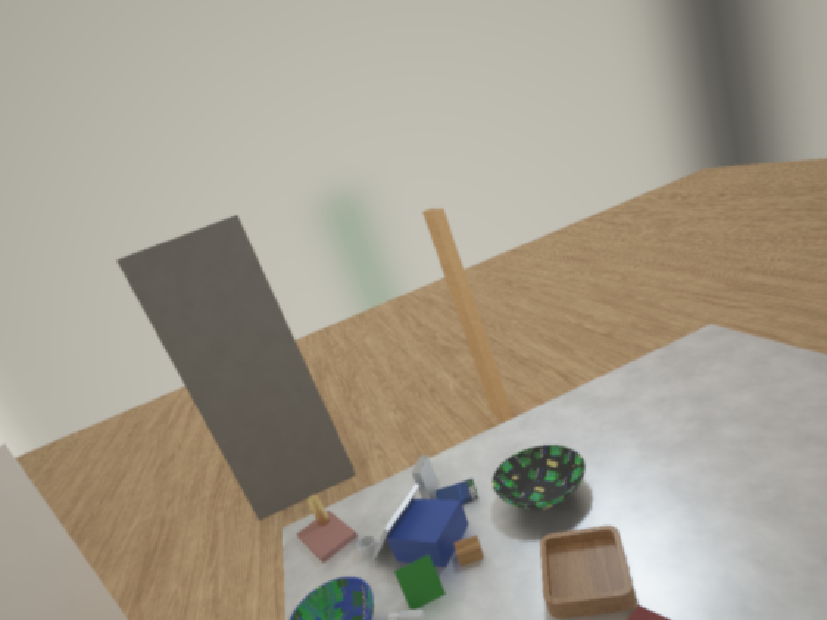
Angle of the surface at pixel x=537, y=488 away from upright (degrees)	89
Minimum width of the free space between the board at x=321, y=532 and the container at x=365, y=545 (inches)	1.4
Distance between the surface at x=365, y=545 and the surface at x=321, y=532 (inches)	4.4
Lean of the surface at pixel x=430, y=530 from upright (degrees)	90
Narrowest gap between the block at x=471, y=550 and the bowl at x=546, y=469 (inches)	2.6
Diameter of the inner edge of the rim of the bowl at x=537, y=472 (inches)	5.8
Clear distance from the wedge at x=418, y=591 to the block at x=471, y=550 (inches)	1.5
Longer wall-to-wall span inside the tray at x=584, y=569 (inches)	4.1
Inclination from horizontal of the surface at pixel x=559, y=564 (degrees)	0
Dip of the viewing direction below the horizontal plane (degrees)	15
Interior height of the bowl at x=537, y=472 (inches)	1.5
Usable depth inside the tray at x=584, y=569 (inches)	0.7
